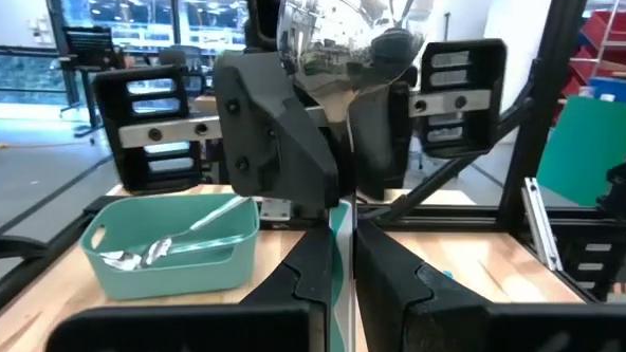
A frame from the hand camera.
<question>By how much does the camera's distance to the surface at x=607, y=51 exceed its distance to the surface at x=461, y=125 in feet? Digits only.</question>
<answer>11.0</answer>
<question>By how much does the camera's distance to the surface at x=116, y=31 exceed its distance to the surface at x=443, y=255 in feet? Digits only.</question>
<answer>10.8</answer>
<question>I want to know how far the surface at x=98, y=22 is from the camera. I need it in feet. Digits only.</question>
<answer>12.3</answer>
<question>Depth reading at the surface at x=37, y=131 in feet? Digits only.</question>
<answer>11.7</answer>
